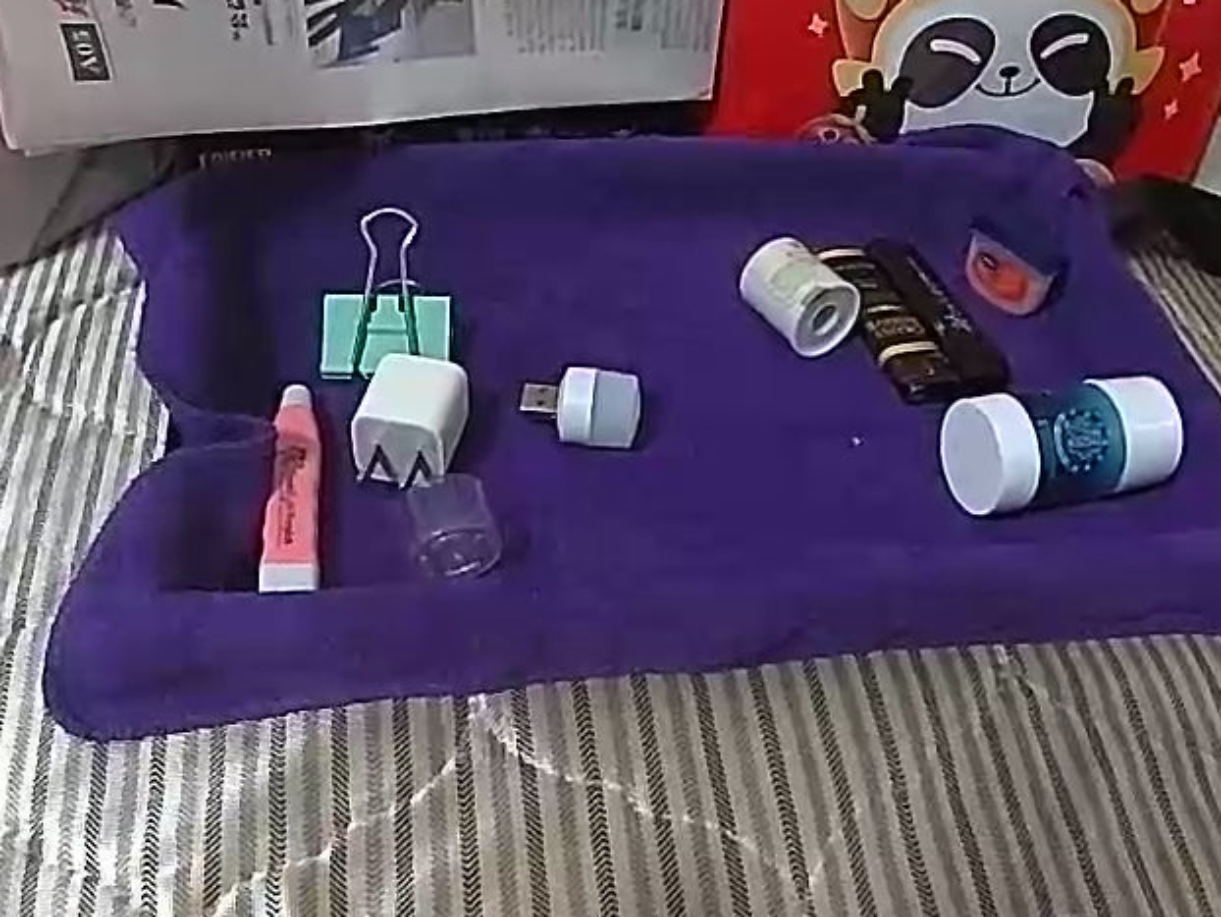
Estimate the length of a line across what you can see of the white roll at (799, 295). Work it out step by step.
Actual span ≈ 4.2 cm
Opposite edges: (754, 252), (845, 339)
Span in pixels = √((845 - 754)² + (339 - 252)²) = 126 px
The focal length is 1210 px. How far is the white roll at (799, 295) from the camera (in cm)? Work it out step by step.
Distance from the camera = focal length × actual span / span in pixels = 1210 × 4.2 / 126 = 40.3 cm
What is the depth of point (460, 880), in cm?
28.1
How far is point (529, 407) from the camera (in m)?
0.358
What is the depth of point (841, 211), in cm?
43.0
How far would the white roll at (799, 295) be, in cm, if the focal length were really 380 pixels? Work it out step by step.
Distance from the camera = focal length × actual span / span in pixels = 380 × 4.2 / 126 = 12.7 cm
